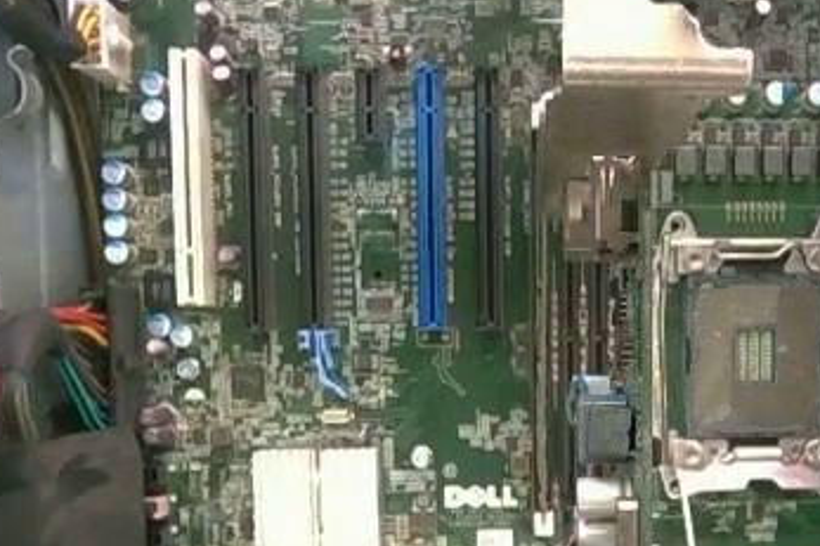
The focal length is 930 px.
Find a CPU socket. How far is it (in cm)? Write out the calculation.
Position in the image: (757, 313)
Edges: (757, 239), (757, 481)
Span in pixels = 481 − 239 = 242 px
Real span ≈ 8.6 cm
Depth = focal length × real span ÷ span in pixels = 930 × 8.6 ÷ 242 = 33.0 cm
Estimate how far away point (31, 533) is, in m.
0.240
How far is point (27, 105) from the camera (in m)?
0.277
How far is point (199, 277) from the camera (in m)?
0.314
